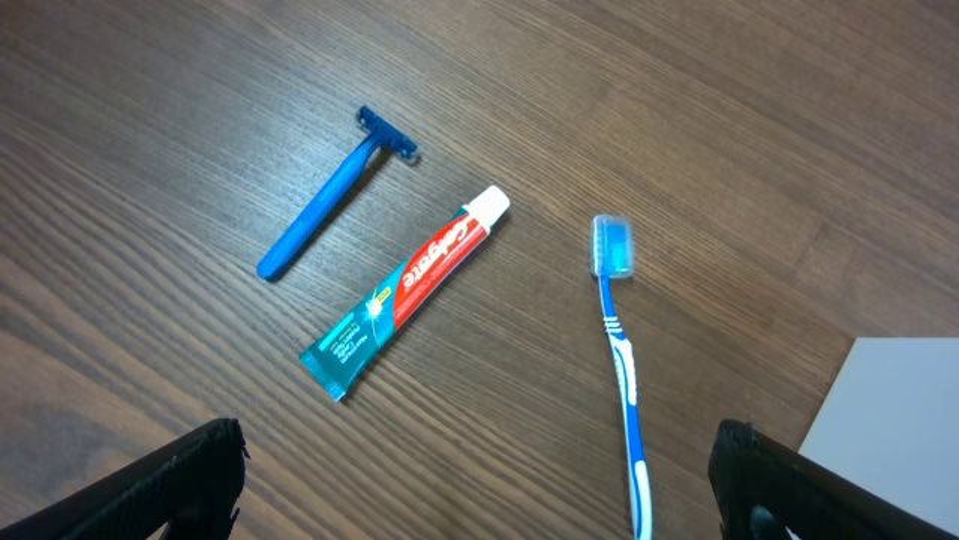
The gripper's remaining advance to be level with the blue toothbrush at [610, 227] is 196 millimeters.
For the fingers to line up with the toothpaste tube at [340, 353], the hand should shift 75 millimeters to the left.
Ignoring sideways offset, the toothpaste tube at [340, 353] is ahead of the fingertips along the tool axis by 145 millimeters.
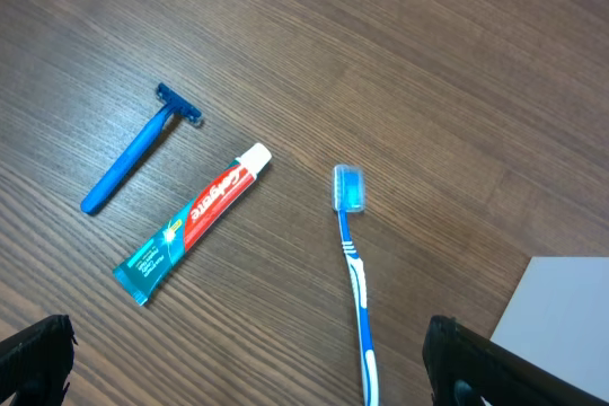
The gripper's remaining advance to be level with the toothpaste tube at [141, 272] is 142 millimeters.
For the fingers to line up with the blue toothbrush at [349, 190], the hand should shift 76 millimeters to the right.
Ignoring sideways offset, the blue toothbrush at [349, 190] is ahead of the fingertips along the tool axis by 190 millimeters.
